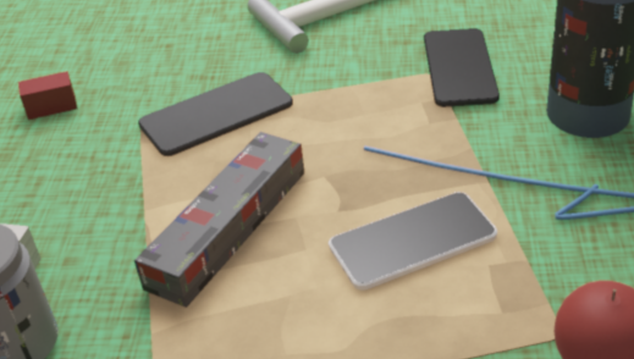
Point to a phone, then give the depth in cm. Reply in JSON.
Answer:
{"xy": [214, 114], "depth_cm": 99.7}

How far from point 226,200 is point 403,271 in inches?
6.81

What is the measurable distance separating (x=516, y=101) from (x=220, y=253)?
0.374 meters

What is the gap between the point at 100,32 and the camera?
3.824ft

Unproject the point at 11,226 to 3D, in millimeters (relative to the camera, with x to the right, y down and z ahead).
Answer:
(-269, 42, 839)

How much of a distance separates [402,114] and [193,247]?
0.299 meters

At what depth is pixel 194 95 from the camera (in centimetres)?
104.4

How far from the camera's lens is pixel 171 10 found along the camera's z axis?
1.194m

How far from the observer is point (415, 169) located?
91.3 centimetres

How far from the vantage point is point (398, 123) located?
0.971m

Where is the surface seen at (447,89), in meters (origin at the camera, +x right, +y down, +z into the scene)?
(0.142, -0.098, 0.997)

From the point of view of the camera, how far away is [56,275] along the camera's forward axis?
84.5 centimetres

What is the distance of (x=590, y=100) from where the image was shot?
0.901 meters

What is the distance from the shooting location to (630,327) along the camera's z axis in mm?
655

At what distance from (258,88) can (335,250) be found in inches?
10.77
